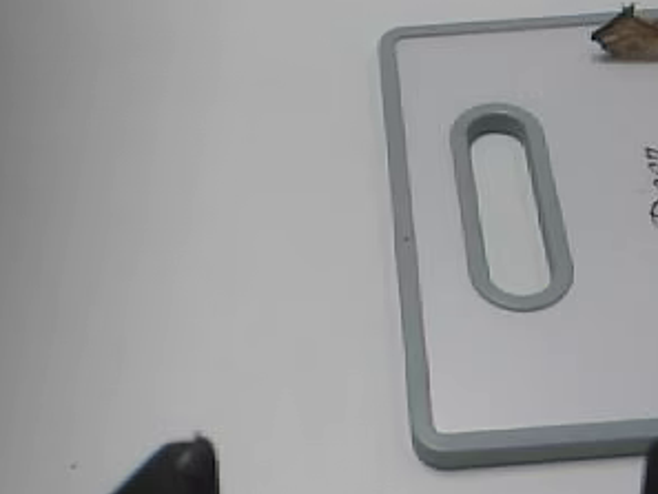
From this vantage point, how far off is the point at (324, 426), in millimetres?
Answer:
Maybe 387 millimetres.
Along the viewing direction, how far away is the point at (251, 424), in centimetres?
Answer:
The depth is 39.1 centimetres.
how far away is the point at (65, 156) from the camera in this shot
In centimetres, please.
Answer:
Roughly 48.4 centimetres.
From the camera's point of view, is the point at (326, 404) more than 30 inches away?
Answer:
nope
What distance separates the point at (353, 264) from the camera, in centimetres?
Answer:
It's 43.2 centimetres away.
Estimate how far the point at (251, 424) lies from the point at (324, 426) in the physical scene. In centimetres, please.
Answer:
Estimated: 2.6 centimetres.
